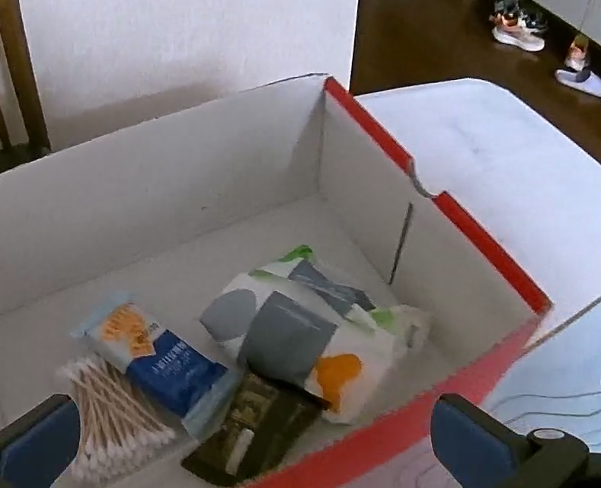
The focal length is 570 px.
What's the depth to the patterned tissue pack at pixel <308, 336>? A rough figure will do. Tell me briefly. 31 cm, roughly.
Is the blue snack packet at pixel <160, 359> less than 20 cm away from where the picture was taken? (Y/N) N.
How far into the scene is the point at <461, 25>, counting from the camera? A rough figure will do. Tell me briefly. About 231 cm.
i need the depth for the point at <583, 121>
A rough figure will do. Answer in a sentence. It's 192 cm away.
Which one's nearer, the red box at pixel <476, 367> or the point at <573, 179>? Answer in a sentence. It's the red box at pixel <476, 367>.
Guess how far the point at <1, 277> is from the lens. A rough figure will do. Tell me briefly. Depth: 33 cm.
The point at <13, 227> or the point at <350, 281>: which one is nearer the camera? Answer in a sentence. It's the point at <13, 227>.
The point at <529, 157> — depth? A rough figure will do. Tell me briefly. Maybe 50 cm.
